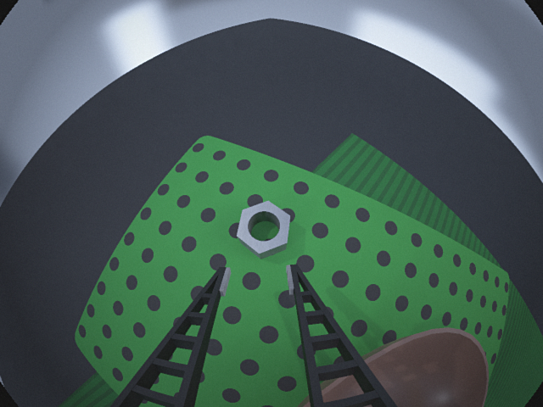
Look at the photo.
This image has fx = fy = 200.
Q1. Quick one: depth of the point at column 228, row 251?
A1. Maybe 16.6 cm.

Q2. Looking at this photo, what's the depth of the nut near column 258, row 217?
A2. Roughly 16.8 cm from the viewpoint.

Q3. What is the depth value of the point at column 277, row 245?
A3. Depth: 14.7 cm.

